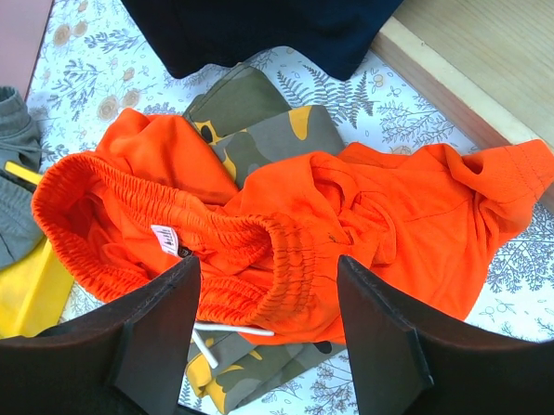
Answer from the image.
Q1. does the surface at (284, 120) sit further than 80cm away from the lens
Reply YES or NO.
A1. NO

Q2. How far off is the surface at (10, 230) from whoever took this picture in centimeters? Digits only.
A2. 47.7

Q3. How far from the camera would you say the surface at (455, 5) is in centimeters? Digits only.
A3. 34.7

